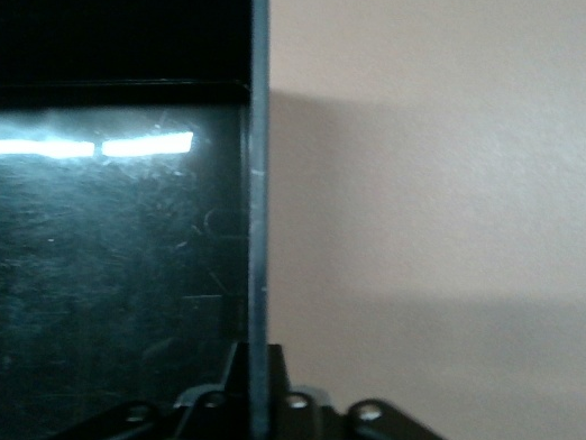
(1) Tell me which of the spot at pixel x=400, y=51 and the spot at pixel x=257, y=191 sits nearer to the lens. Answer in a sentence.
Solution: That's the spot at pixel x=257, y=191.
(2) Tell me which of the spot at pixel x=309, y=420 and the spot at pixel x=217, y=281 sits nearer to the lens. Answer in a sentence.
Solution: That's the spot at pixel x=309, y=420.
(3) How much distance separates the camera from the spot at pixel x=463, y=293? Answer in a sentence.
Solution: It's roughly 20.2 cm from the lens.
